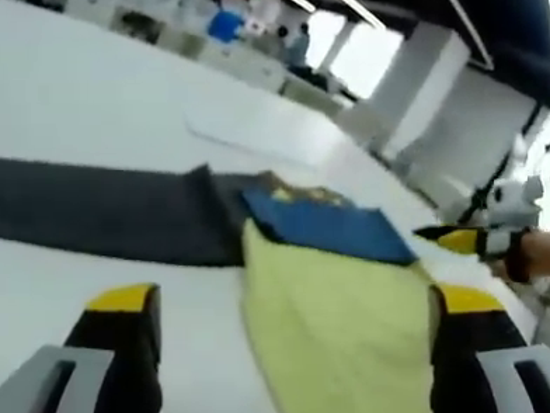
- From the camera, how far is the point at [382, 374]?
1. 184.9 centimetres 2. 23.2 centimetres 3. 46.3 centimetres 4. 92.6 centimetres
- 2
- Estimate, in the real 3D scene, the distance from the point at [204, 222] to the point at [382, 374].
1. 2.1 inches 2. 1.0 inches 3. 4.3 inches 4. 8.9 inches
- 4
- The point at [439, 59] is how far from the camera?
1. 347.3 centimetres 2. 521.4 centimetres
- 1
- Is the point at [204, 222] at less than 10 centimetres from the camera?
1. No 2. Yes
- 1
